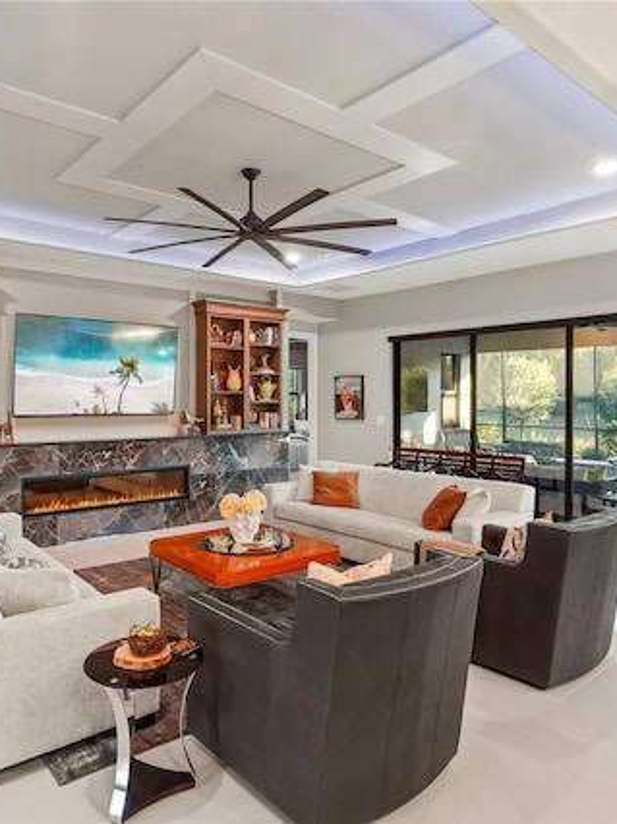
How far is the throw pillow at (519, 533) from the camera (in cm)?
343.4
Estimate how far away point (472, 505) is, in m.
4.926
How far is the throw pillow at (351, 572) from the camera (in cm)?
256.1
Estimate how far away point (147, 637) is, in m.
2.244
